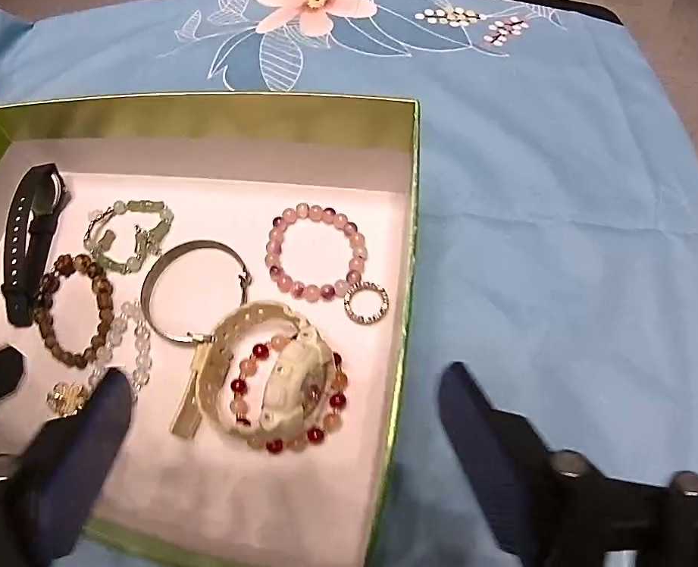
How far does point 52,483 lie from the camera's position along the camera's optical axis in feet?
0.211

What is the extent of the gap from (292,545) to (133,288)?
16.3cm

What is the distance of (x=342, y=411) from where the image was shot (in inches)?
8.47

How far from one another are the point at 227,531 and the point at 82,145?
0.244 meters

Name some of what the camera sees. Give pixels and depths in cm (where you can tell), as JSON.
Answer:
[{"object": "pink bead bracelet", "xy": [314, 254]}, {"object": "green bead bracelet", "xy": [128, 231]}, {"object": "small ring", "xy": [365, 301]}, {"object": "blue floral cloth", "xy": [561, 208], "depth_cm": 26.3}, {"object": "gold charm", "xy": [66, 399], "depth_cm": 20.4}, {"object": "black watch", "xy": [26, 240], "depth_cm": 23.2}]

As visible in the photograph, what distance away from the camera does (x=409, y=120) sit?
212mm

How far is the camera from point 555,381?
0.721 ft

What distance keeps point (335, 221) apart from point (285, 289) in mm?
48

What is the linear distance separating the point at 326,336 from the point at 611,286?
16.6 centimetres

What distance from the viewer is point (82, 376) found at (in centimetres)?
22.3

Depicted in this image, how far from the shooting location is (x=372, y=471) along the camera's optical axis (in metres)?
0.203

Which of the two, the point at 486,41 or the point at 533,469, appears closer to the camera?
the point at 533,469

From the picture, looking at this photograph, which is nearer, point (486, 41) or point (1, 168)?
point (1, 168)

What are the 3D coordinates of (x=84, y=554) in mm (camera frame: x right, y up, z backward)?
(-129, -144, -182)

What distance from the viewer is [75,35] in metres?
0.363

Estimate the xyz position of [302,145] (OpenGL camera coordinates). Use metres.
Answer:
(-0.024, 0.073, -0.238)

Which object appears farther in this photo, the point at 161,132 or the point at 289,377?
the point at 161,132

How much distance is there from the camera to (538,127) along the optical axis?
0.292 meters
